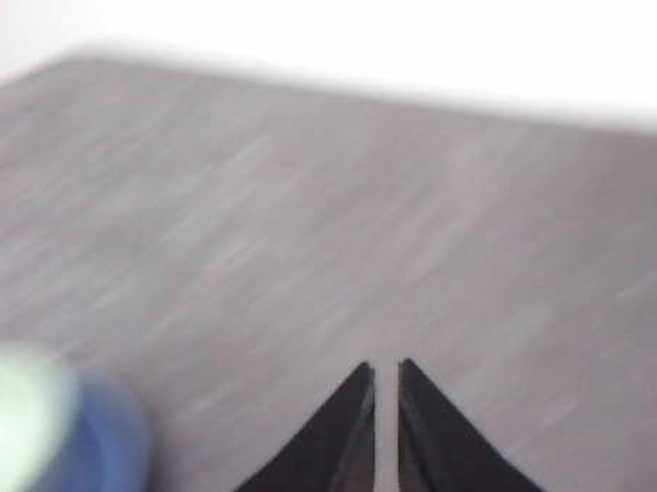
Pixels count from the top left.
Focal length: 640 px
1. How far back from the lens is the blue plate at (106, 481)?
about 35.9 cm
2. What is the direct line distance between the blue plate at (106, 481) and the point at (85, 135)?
about 49.7 cm
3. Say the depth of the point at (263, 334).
about 45.9 cm
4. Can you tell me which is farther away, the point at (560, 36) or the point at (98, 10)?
the point at (98, 10)
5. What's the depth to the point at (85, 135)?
about 75.8 cm
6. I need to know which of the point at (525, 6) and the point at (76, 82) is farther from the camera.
the point at (76, 82)
